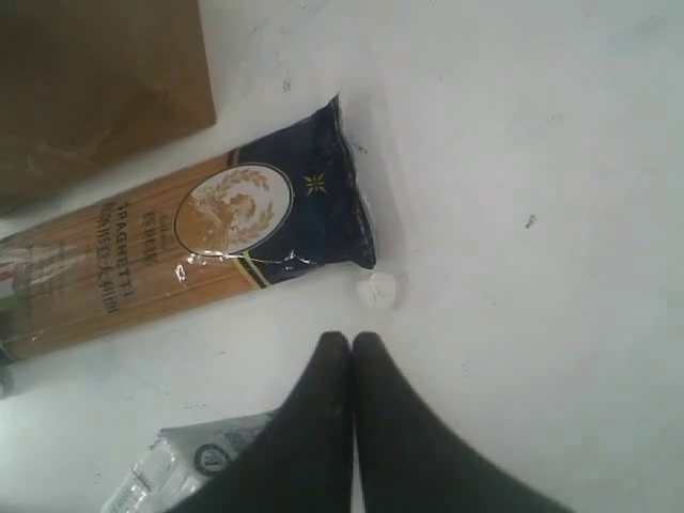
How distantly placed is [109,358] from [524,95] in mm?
283

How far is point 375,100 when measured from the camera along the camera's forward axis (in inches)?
11.74

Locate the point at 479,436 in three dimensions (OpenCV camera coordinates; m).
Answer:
(0.063, 0.092, 0.240)

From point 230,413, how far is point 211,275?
76 mm

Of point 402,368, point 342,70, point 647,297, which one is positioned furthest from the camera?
point 342,70

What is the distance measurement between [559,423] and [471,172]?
0.123 meters

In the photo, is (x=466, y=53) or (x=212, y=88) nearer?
(x=466, y=53)

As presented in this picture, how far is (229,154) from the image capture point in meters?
0.301

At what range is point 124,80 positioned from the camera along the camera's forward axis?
0.899 ft

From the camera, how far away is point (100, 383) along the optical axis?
0.325 meters

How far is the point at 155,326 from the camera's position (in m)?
0.319

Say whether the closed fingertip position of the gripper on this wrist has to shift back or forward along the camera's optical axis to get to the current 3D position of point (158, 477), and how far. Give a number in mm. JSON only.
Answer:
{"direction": "forward", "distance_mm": 62}

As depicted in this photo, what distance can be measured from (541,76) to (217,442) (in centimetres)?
22.7

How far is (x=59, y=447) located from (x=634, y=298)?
331 millimetres

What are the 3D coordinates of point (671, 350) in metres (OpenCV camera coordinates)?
(0.137, 0.048, 0.221)

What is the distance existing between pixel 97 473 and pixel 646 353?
0.299 m

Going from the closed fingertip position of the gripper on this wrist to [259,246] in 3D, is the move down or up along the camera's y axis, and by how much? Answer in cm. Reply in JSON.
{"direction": "up", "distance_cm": 2.7}

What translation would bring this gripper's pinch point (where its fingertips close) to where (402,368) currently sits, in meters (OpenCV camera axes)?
(0.029, 0.032, 0.139)

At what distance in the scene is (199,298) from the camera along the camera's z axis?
0.961ft

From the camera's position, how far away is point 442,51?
0.290 meters

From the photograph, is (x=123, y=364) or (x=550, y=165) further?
(x=123, y=364)

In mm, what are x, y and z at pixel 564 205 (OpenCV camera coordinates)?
(105, -13, 249)

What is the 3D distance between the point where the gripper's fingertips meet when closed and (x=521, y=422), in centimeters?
14.8

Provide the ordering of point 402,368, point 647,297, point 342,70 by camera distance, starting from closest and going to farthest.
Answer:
1. point 647,297
2. point 402,368
3. point 342,70

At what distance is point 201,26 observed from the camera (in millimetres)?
361

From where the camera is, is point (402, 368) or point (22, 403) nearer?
point (402, 368)

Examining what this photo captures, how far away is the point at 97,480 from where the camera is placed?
0.311 m
